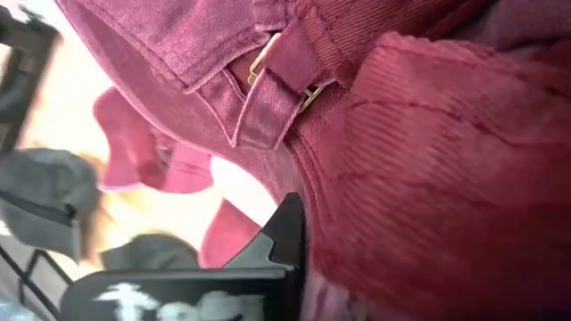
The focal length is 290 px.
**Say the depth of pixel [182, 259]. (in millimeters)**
445 mm

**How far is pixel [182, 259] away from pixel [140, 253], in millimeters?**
65 mm

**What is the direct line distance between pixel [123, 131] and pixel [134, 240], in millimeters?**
170 mm

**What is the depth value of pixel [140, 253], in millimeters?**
443 mm

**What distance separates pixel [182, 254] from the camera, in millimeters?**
446 mm

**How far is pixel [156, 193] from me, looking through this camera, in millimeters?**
468 mm

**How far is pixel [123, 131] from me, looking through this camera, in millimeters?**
450 mm

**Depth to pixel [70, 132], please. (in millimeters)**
510 mm

